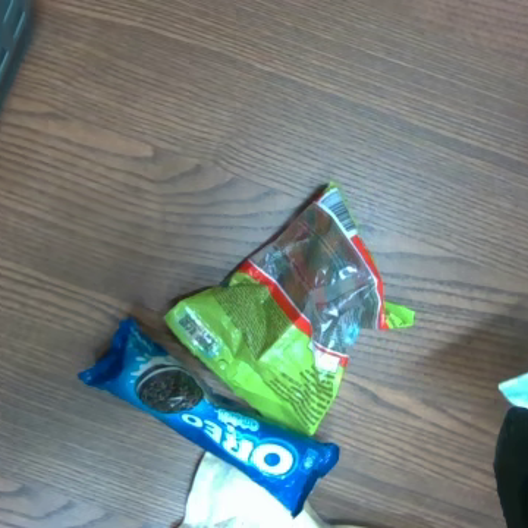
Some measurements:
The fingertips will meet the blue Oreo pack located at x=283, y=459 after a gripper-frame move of 3.3 cm to the right, 20.4 cm down and 17.5 cm forward.
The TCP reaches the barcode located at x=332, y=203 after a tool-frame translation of 7.0 cm to the right, 4.3 cm down and 27.1 cm forward.
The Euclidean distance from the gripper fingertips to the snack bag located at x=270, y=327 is 25.2 cm.
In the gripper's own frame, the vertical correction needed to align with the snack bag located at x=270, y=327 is 12.0 cm down.
